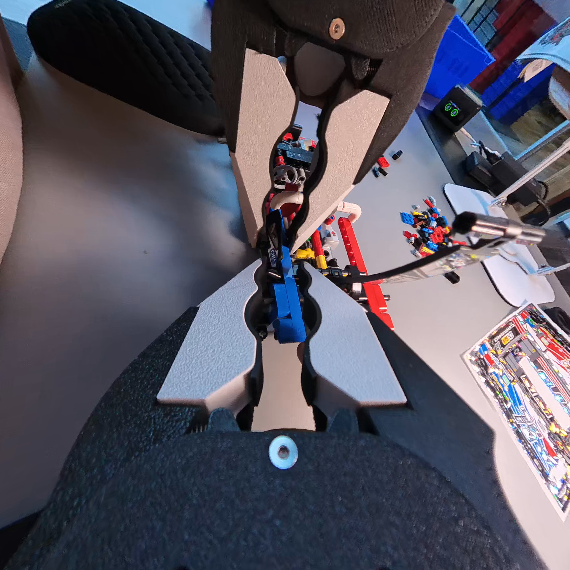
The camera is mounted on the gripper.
(1) Can you tell how far the blue panel located at x=288, y=308 is from the camera in inches? Roughly is fine.
Solution: roughly 6 in
(2) Distance between the blue panel located at x=288, y=308 and the sticker sheet located at x=524, y=376 please
(in inches) Roughly is fine.
Solution: roughly 13 in
(3) Pixel x=111, y=120 and the sticker sheet located at x=524, y=376: which one is nearer to the camera?
Solution: pixel x=111, y=120
(4) Checking: how far is the grey table located at x=432, y=324 from my camera right now in inches? Roughly is fine.
Solution: roughly 10 in
(5) What's the distance to pixel x=211, y=274 from the camera position in inches? Roughly is fine.
Solution: roughly 7 in
(6) Tell me: pixel x=528, y=530 or pixel x=116, y=428, which is nearer the camera?
Solution: pixel x=116, y=428
